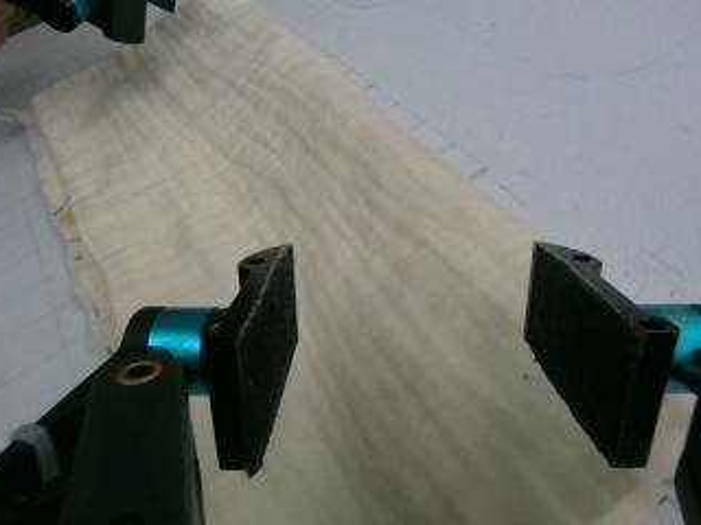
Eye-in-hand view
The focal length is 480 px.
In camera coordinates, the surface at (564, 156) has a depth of 17.9 centimetres.
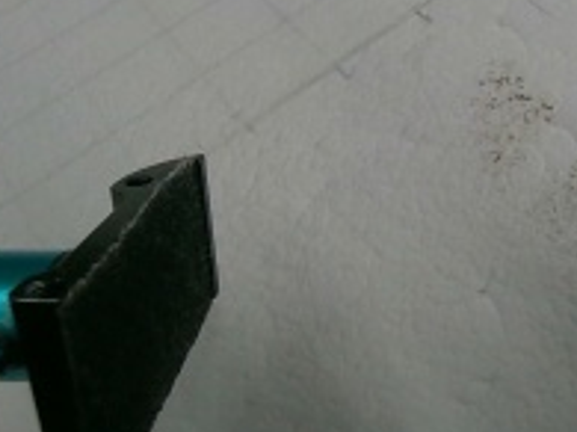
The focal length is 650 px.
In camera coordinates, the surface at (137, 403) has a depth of 8.2 centimetres.
